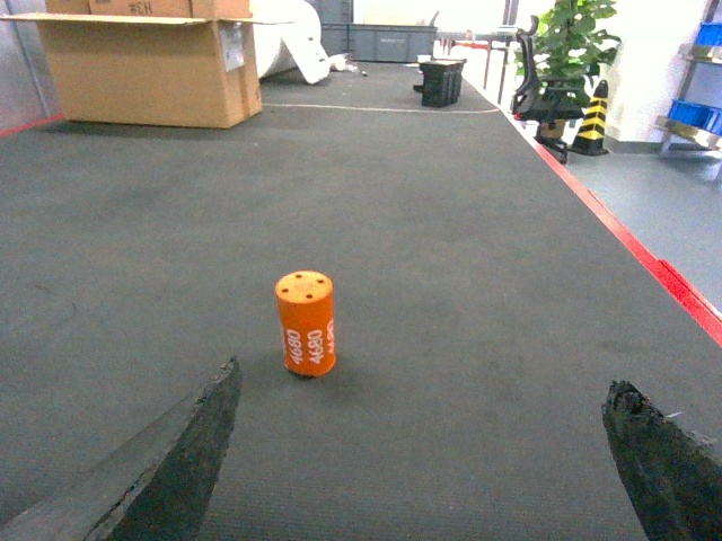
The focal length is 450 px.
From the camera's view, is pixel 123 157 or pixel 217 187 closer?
pixel 217 187

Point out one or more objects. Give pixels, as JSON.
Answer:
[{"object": "potted plant", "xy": [571, 41]}]

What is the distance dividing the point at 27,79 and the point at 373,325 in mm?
1318

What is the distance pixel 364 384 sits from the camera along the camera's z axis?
1.247ft

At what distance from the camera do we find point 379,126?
4.061 ft

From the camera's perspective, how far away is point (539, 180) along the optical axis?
34.48 inches

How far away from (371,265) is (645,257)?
366 mm

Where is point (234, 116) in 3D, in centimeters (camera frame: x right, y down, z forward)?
(-35.2, -43.2, 118.8)

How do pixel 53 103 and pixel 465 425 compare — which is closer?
pixel 465 425

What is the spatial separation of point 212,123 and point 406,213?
0.705 metres

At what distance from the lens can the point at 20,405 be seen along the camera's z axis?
0.355 metres

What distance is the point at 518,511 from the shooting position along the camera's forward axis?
0.294m

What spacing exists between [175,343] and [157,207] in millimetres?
373

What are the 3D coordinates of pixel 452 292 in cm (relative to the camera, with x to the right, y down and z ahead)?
(9.6, 1.3, 51.3)

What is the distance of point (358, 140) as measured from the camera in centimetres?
109.4

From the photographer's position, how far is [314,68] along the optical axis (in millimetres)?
1898

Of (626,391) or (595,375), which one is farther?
(595,375)

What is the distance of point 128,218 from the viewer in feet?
2.216
